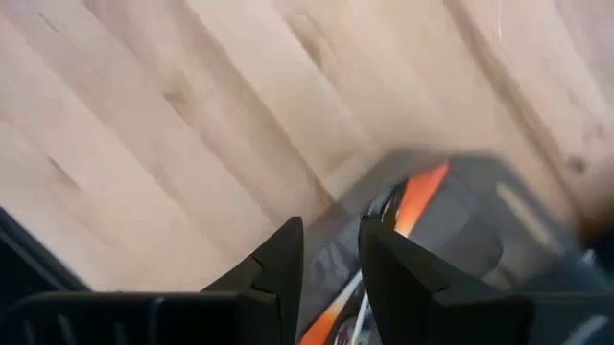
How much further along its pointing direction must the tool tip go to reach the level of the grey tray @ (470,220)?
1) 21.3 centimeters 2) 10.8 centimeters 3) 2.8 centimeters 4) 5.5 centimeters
2
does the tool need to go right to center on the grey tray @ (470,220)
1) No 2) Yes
2
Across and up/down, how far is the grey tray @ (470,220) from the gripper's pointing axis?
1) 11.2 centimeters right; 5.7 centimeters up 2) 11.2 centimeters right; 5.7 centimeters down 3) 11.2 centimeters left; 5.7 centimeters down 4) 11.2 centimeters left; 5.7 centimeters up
2
